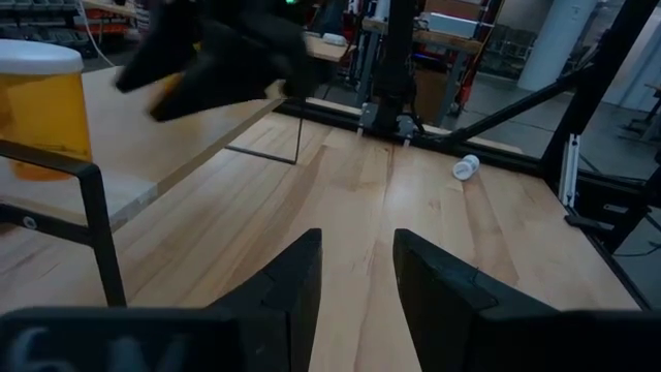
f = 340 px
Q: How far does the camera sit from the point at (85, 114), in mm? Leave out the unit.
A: 204
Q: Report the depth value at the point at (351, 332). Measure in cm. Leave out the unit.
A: 31.3
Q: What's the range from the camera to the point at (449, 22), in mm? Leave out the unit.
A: 2330
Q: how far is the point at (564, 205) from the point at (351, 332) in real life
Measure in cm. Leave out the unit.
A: 55.5
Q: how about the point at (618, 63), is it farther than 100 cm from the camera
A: no
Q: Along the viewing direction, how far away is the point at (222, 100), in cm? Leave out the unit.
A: 24.1
